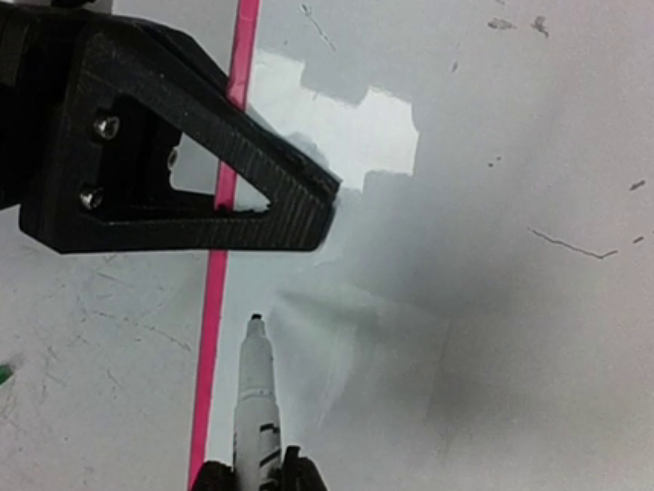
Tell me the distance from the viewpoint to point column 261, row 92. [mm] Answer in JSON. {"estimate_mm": 134}
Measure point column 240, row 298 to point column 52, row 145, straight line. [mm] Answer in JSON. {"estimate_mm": 70}
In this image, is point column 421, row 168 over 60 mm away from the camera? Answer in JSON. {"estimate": true}
